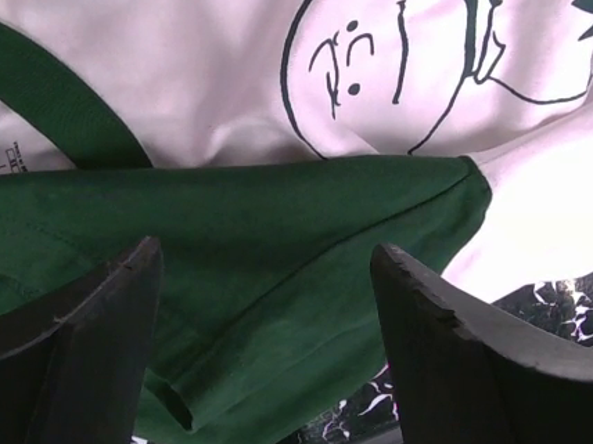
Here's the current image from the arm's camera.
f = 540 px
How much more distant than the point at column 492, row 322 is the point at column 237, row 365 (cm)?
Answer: 11.1
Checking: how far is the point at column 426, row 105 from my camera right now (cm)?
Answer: 22.2
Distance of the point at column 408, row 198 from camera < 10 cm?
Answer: no
